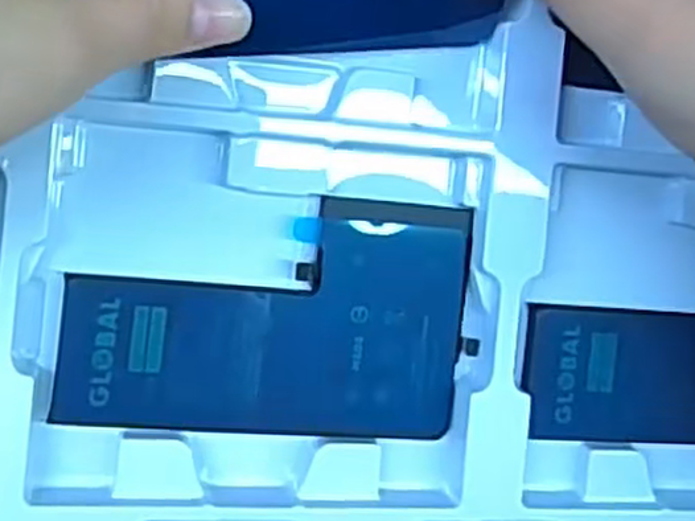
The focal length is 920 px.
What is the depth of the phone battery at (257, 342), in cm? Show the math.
Edges: (62, 303), (463, 327)
Actual span ≈ 10.8 cm
Span in pixels = sqrt((463 - 62)^2 + (327 - 303)^2) = 402 px
Depth = focal length * actual span / span in pixels = 920 * 10.8 / 402 = 24.7 cm
